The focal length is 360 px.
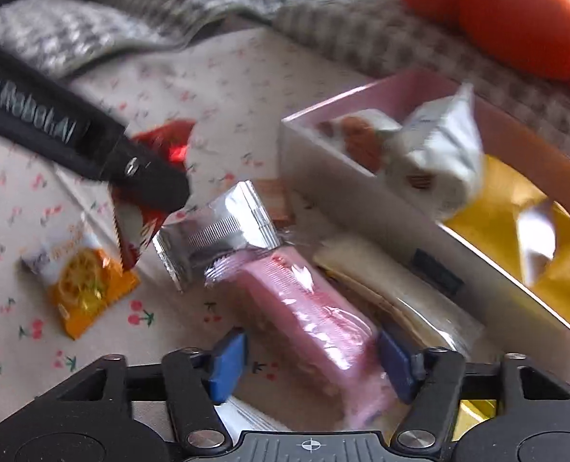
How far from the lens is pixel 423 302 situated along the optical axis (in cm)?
16.1

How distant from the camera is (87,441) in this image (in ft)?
0.165

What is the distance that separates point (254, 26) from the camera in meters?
0.408

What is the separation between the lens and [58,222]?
0.205m

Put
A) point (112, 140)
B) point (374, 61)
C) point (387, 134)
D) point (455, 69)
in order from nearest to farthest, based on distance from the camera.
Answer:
point (112, 140), point (387, 134), point (455, 69), point (374, 61)

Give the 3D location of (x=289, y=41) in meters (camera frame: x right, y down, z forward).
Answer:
(0.002, -0.234, 0.398)

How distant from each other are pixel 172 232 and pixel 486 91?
319mm

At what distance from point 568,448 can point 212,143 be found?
0.270 meters

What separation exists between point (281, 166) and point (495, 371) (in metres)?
0.187

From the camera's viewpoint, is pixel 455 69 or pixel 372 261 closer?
pixel 372 261

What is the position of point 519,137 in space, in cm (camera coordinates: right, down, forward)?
(21.1, -8.9, 26.9)

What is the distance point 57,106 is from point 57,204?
18.0 cm

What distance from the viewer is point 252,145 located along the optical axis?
0.268m

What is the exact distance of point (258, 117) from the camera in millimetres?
294

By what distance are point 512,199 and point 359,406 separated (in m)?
0.155

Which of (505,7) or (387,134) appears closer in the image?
(387,134)

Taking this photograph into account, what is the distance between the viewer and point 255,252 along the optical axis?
6.22 inches

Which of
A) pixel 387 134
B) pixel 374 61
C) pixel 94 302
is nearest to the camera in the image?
pixel 94 302

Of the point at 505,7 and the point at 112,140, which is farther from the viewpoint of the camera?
the point at 505,7

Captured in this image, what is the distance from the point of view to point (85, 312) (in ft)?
0.530

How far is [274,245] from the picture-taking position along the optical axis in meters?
0.155

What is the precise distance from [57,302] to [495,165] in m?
0.275

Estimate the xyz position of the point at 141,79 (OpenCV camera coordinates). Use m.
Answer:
(-0.149, -0.157, 0.327)
